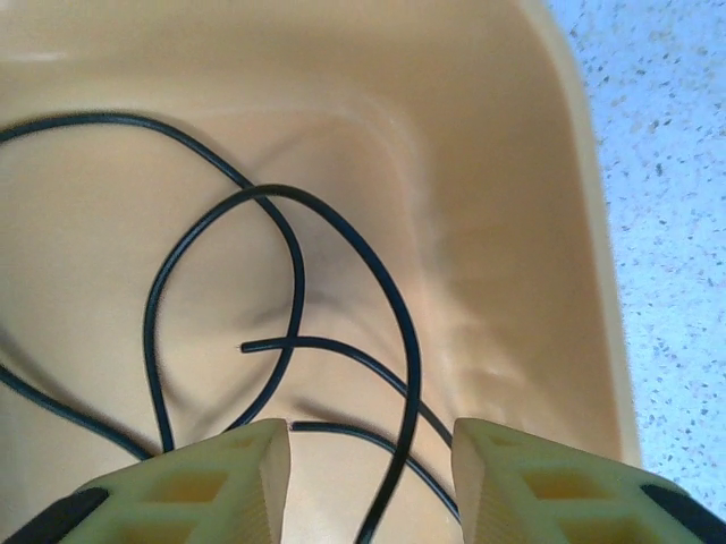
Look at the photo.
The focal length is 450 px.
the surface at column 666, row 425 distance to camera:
18.9cm.
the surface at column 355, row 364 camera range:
14.7cm.
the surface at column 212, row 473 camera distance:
7.1cm.
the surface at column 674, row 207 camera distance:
19.0cm.
